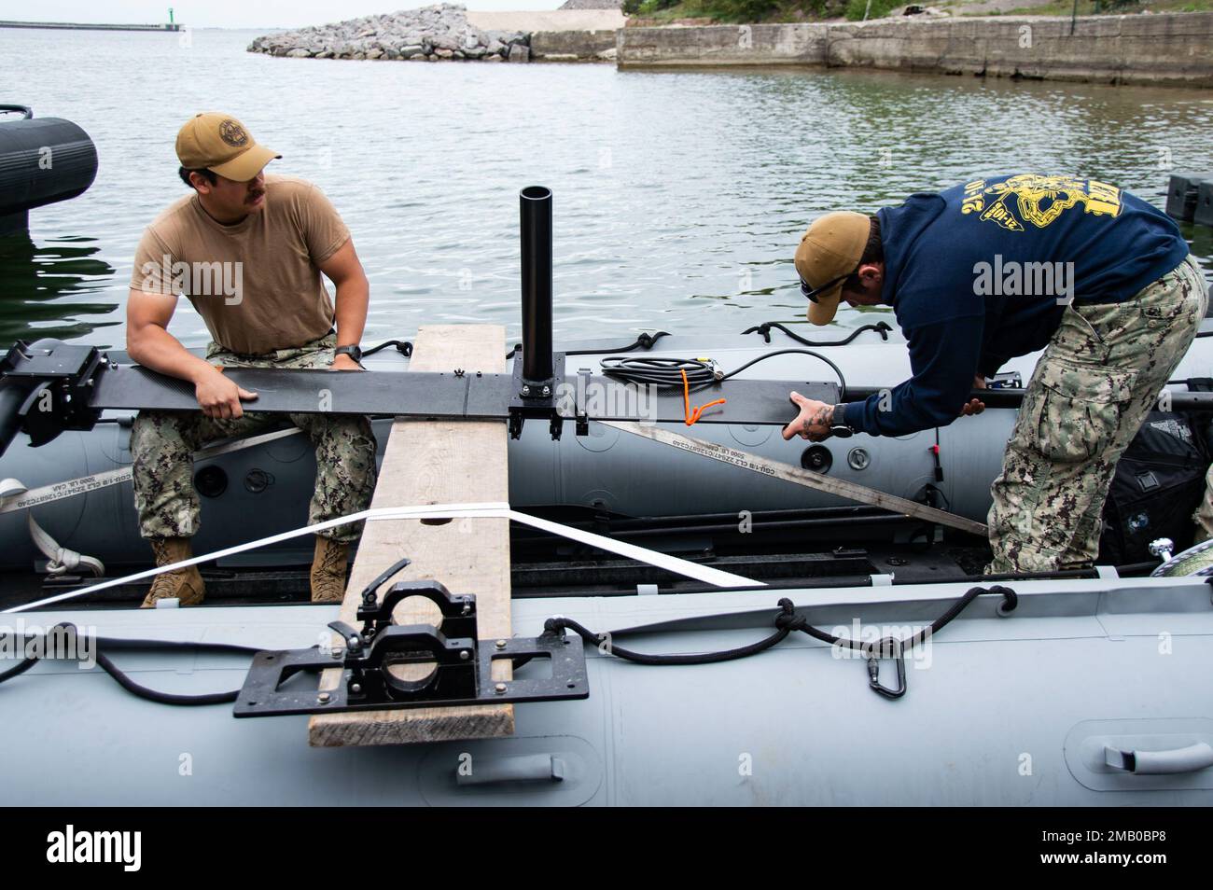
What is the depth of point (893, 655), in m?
2.256
